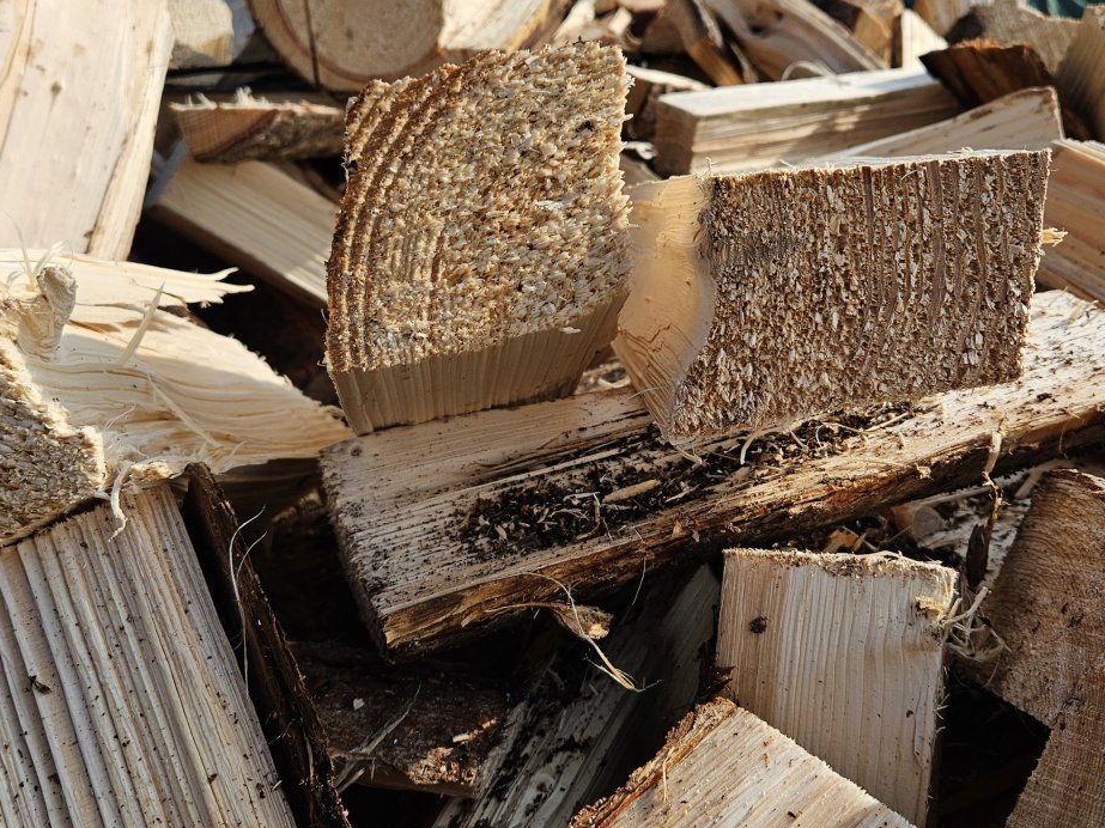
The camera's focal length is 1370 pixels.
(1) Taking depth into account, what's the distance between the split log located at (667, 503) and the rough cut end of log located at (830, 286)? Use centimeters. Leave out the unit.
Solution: 8.3
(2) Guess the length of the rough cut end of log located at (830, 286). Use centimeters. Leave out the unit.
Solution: 12.4
